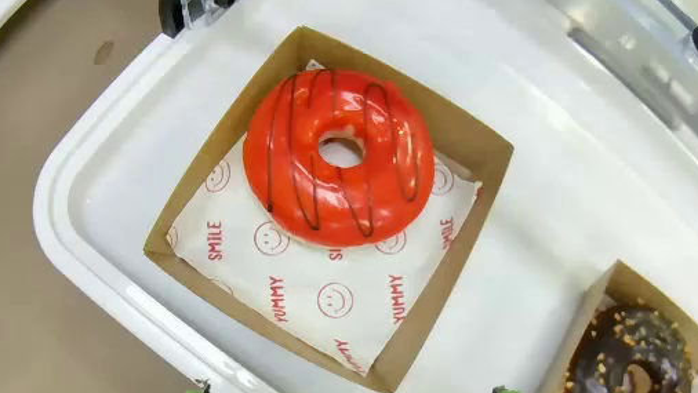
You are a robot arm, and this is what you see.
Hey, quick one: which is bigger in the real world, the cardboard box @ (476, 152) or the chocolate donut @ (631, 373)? The cardboard box
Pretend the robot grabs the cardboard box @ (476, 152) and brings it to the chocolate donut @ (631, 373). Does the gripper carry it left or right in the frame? Right
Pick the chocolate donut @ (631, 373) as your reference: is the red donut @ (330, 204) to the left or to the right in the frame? Left
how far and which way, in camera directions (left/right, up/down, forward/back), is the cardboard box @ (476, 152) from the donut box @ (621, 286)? Left: 8.6 centimetres; up: 7.0 centimetres; back: 0.1 centimetres
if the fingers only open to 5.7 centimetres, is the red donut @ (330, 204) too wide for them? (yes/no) Yes
